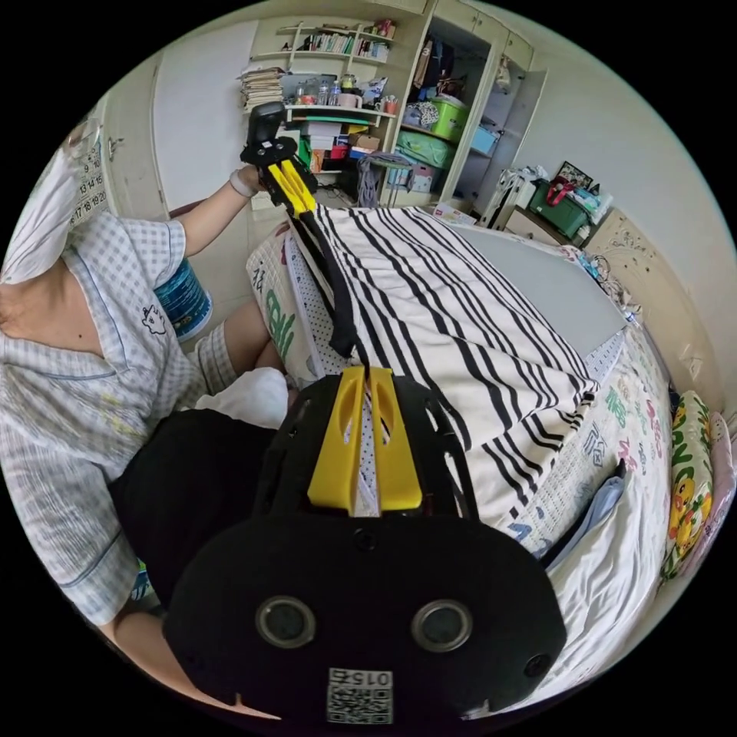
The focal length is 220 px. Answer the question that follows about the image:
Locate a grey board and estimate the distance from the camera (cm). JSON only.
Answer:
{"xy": [553, 285], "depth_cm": 52.5}

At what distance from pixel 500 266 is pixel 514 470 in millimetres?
503

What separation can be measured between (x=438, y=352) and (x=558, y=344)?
308mm

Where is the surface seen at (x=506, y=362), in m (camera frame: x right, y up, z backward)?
(0.201, 0.015, -0.274)

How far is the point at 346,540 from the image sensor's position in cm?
4.4

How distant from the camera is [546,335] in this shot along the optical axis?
33.6 cm

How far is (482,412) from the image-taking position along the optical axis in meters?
0.228

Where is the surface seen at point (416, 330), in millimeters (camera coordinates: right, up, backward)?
(63, 54, -268)

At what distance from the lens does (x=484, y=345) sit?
286mm

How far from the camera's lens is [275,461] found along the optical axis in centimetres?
6.9

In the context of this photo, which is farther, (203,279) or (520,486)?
(203,279)

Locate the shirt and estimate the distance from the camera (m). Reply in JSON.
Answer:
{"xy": [445, 307], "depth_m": 0.307}

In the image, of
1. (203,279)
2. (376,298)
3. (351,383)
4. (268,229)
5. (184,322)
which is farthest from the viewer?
(268,229)

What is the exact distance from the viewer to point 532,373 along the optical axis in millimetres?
275

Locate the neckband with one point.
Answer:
(338, 307)

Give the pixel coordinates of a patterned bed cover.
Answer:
(637, 414)

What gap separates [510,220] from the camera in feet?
4.954

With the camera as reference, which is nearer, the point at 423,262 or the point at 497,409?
the point at 497,409

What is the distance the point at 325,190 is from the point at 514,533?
316.0cm

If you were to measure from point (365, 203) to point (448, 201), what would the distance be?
4.168ft

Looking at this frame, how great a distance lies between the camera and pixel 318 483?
0.063 m
